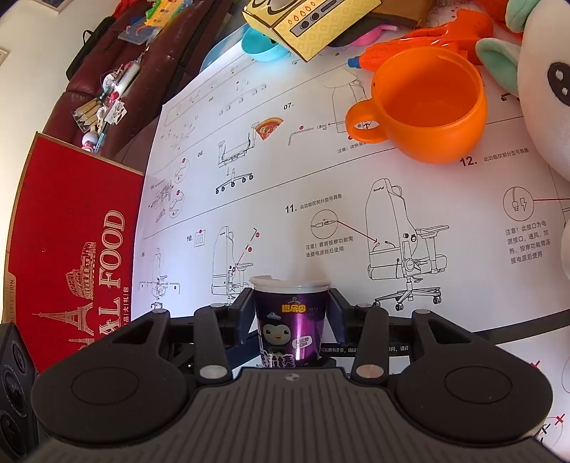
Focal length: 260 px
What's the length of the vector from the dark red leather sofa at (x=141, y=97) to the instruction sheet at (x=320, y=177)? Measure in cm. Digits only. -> 123.9
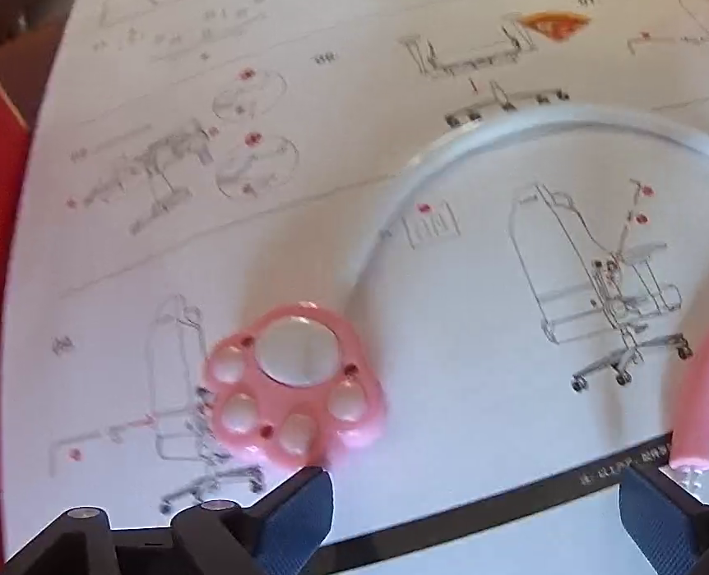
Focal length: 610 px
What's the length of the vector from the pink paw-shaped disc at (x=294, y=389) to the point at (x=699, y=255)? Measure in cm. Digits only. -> 14.0
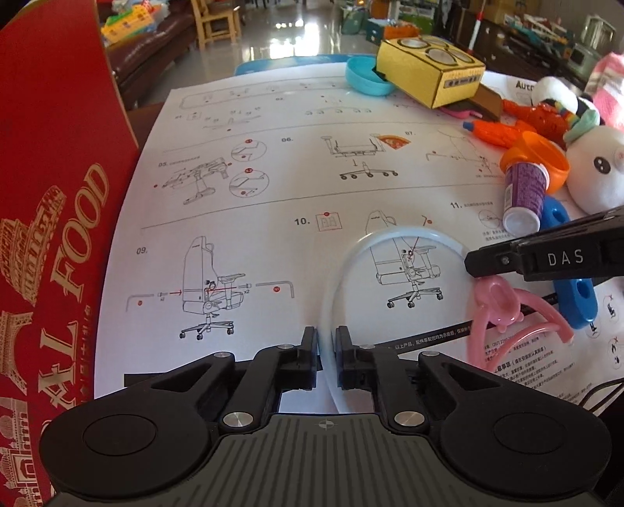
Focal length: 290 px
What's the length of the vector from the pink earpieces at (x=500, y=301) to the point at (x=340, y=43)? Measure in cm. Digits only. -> 249.7
